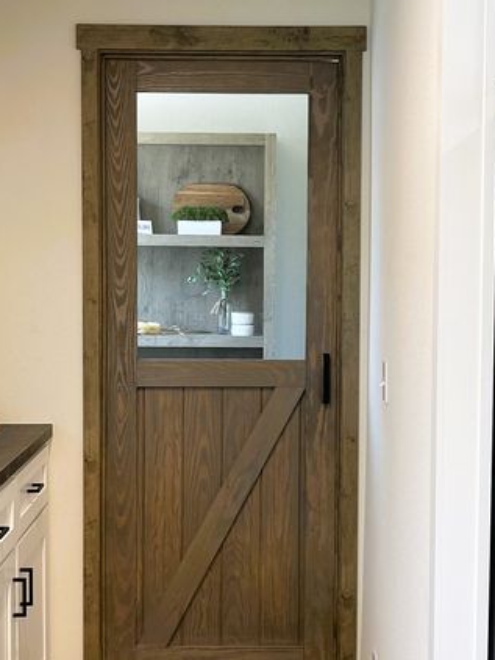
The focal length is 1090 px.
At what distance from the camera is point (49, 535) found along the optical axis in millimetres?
3619

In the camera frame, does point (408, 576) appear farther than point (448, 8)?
Yes

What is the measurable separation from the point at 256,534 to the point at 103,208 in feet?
4.00

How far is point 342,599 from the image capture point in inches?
146

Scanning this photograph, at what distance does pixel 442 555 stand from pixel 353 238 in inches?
60.9

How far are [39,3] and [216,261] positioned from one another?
1018 mm

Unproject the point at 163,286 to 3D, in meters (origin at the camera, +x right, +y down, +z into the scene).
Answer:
(-0.29, -0.15, 3.69)

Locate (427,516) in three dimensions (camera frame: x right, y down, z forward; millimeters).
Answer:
(394, 409, 2388)

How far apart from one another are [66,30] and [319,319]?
49.8 inches

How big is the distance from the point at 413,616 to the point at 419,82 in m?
1.26

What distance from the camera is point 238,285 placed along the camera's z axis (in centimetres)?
370

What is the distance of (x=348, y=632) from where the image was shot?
3.70m

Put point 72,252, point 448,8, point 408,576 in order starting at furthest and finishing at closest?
point 72,252 > point 408,576 > point 448,8

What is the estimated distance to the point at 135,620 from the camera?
375 cm

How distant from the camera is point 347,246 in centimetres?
362

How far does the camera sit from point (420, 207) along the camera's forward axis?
8.27 ft

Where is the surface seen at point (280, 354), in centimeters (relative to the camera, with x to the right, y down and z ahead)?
(11, 8, 371)

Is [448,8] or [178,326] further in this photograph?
[178,326]

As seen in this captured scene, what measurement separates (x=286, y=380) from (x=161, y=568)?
2.54 feet

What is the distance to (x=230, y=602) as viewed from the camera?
12.3ft

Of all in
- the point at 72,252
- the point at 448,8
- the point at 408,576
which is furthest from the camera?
the point at 72,252

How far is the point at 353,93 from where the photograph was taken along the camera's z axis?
11.8 feet

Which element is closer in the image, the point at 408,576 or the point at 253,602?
the point at 408,576
